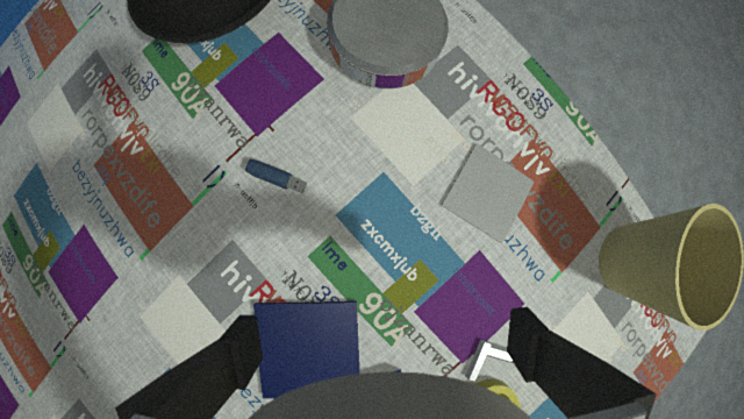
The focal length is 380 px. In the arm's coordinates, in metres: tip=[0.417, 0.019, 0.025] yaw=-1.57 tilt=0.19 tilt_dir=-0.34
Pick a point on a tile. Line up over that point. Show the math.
Tile: at (306, 343)
Where the gripper would land: (372, 293)
Gap right in the image: about -0.048 m
Gap up in the image: about -0.034 m
Image right, in the arm's axes = (cos(yaw), sin(yaw)) = (cos(-1.57), sin(-1.57)) = (0.001, -1.000)
Image up, in the arm's axes = (-sin(yaw), cos(yaw)) = (1.000, 0.001)
Move = gap right * image right + gap up * image up = -0.048 * (0.001, -1.000) + (-0.034) * (1.000, 0.001) = (-0.034, 0.048) m
Target = tip + move = (0.417, 0.019) + (-0.034, 0.048) = (0.383, 0.067) m
Distance to move = sqrt((-0.034)^2 + 0.048^2) = 0.059 m
Already lined up (within 0.02 m)? 0.059 >= 0.02, so no
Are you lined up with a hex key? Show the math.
Hex key: at (481, 355)
Where the gripper would land: (372, 293)
Gap right in the image: about 0.077 m
Gap up in the image: about -0.049 m
Image right, in the arm's axes = (cos(yaw), sin(yaw)) = (cos(-1.57), sin(-1.57)) = (0.001, -1.000)
Image up, in the arm's axes = (-sin(yaw), cos(yaw)) = (1.000, 0.001)
Move = gap right * image right + gap up * image up = 0.077 * (0.001, -1.000) + (-0.049) * (1.000, 0.001) = (-0.049, -0.077) m
Target = tip + move = (0.417, 0.019) + (-0.049, -0.077) = (0.368, -0.058) m
Distance to move = sqrt((-0.049)^2 + (-0.077)^2) = 0.091 m
Lined up (within 0.02 m)? 0.091 >= 0.02, so no
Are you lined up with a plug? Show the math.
Plug: at (274, 176)
Where the gripper would land: (372, 293)
Gap right in the image: about -0.065 m
Gap up in the image: about 0.083 m
Image right, in the arm's axes = (cos(yaw), sin(yaw)) = (cos(-1.57), sin(-1.57)) = (0.001, -1.000)
Image up, in the arm's axes = (-sin(yaw), cos(yaw)) = (1.000, 0.001)
Move = gap right * image right + gap up * image up = -0.065 * (0.001, -1.000) + 0.083 * (1.000, 0.001) = (0.083, 0.065) m
Target = tip + move = (0.417, 0.019) + (0.083, 0.065) = (0.500, 0.084) m
Distance to move = sqrt(0.083^2 + 0.065^2) = 0.105 m
Lined up (within 0.02 m)? 0.105 >= 0.02, so no
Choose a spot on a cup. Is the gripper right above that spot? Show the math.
Cup: at (656, 262)
Where the gripper would land: (372, 293)
Gap right in the image: about 0.175 m
Gap up in the image: about 0.018 m
Image right, in the arm's axes = (cos(yaw), sin(yaw)) = (cos(-1.57), sin(-1.57)) = (0.001, -1.000)
Image up, in the arm's axes = (-sin(yaw), cos(yaw)) = (1.000, 0.001)
Move = gap right * image right + gap up * image up = 0.175 * (0.001, -1.000) + 0.018 * (1.000, 0.001) = (0.018, -0.175) m
Target = tip + move = (0.417, 0.019) + (0.018, -0.175) = (0.435, -0.156) m
Distance to move = sqrt(0.018^2 + (-0.175)^2) = 0.176 m
Lined up (within 0.02 m)? 0.176 >= 0.02, so no
